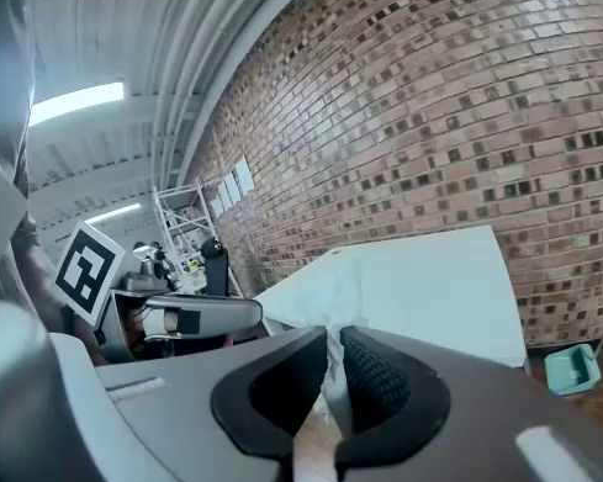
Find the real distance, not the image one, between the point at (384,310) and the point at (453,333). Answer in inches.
6.2 inches

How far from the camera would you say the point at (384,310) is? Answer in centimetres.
36.4 centimetres

